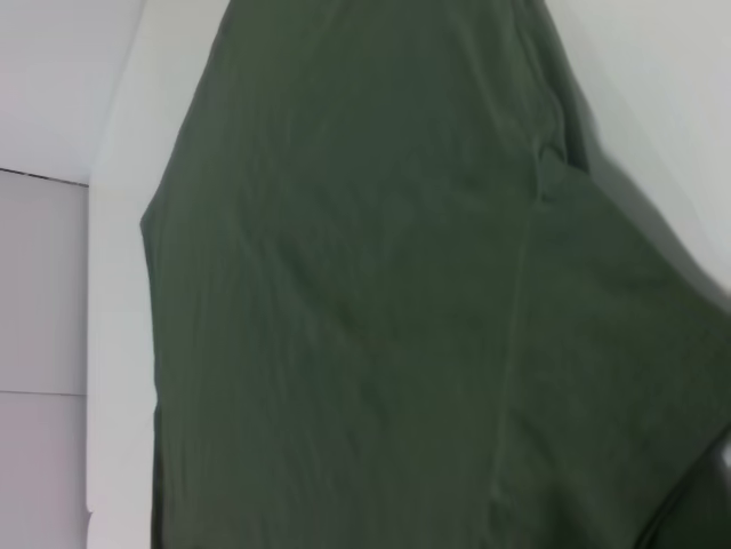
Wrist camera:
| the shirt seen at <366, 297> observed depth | 34.5cm |
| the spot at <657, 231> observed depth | 20.7cm |
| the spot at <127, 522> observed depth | 70.0cm |
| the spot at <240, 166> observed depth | 53.9cm |
